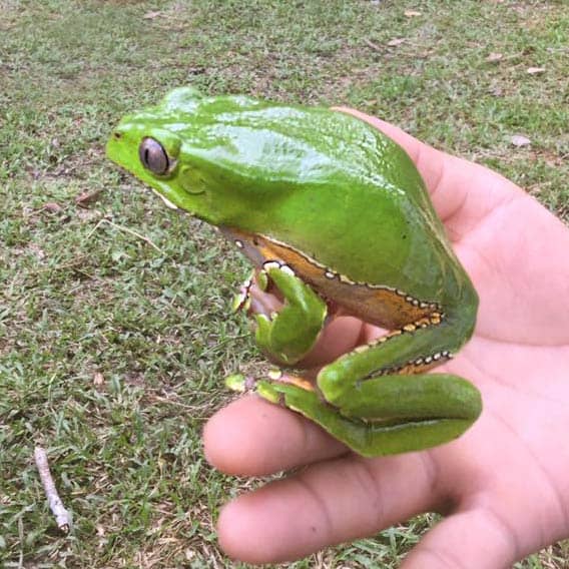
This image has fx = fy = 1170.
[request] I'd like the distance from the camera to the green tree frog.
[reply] 0.370 m.
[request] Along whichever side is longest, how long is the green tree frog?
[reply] 0.140 m.
